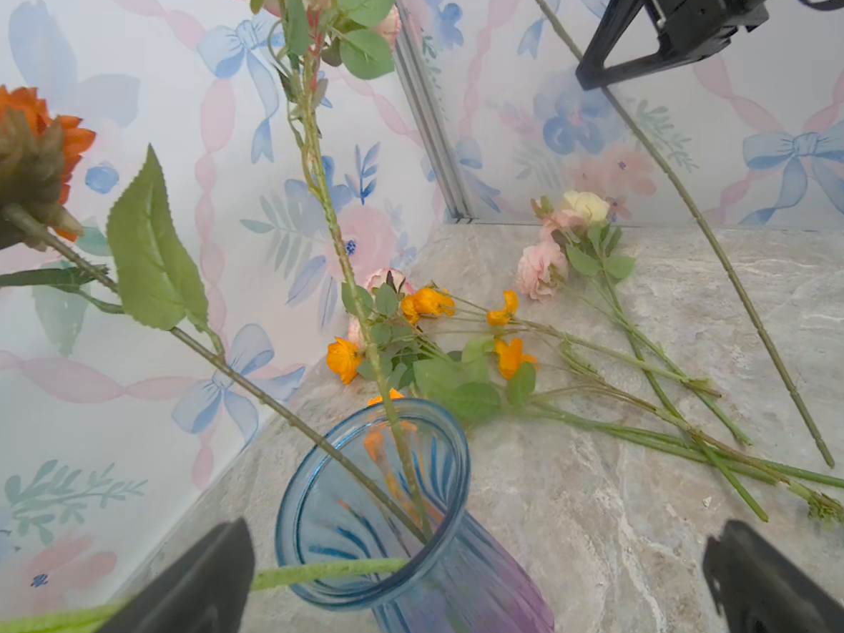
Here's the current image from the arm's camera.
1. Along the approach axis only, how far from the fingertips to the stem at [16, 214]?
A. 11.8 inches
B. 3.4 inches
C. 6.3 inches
C
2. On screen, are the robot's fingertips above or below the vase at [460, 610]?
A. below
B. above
B
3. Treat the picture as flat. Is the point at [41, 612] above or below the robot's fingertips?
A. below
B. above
A
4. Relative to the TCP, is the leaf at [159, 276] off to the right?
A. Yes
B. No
B
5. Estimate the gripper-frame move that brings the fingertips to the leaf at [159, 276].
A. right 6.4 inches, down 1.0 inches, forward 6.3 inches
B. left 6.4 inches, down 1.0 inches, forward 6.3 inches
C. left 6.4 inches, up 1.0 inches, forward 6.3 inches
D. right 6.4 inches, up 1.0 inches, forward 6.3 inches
B
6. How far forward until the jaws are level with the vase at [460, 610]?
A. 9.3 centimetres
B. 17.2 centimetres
A
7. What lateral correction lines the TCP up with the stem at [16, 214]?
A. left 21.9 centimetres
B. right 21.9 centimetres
A
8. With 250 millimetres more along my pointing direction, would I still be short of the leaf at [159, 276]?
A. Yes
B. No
B
